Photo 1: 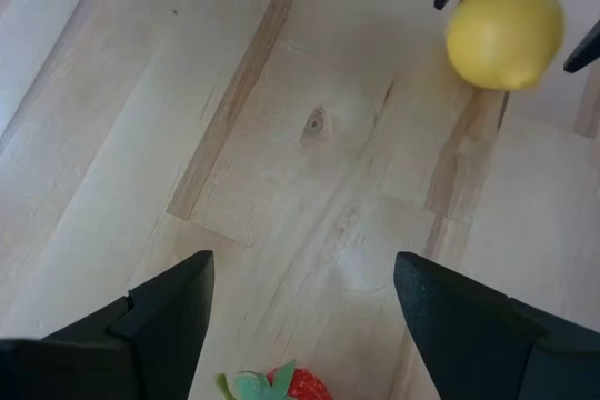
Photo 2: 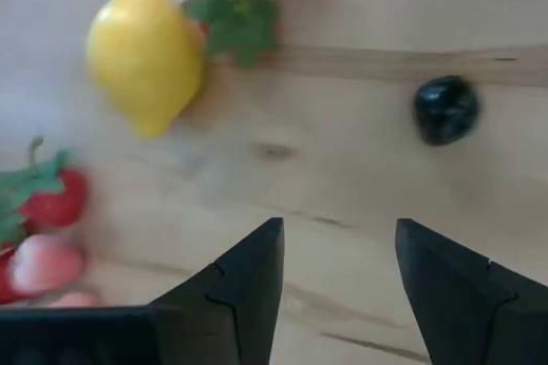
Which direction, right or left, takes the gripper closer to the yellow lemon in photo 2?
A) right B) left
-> B)
